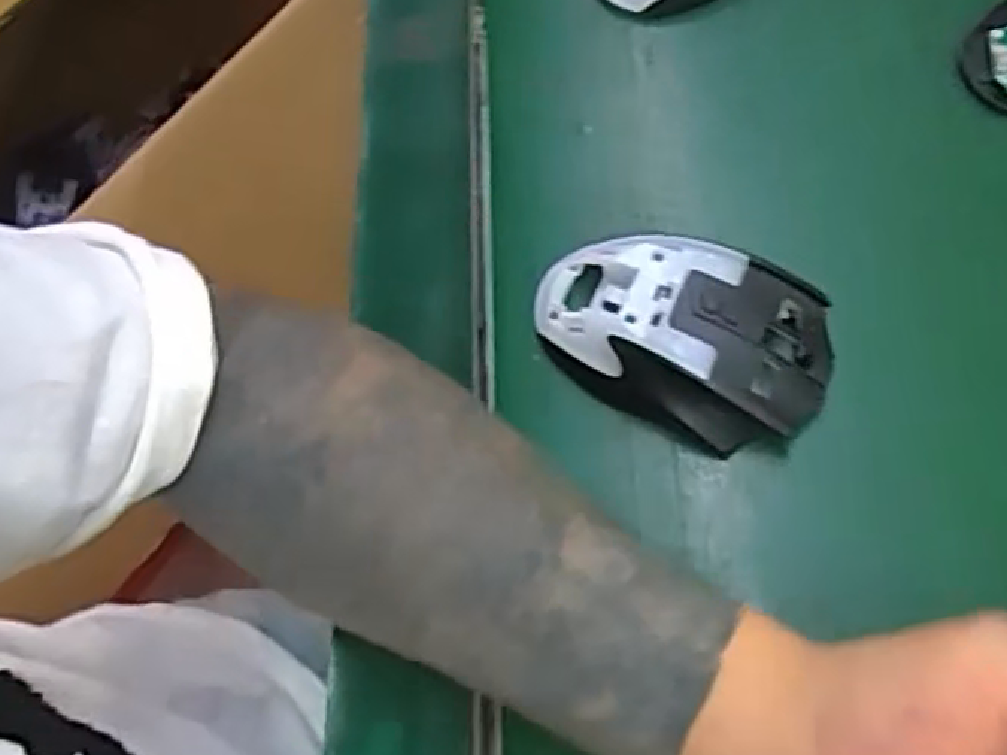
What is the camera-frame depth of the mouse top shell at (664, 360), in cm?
37.2
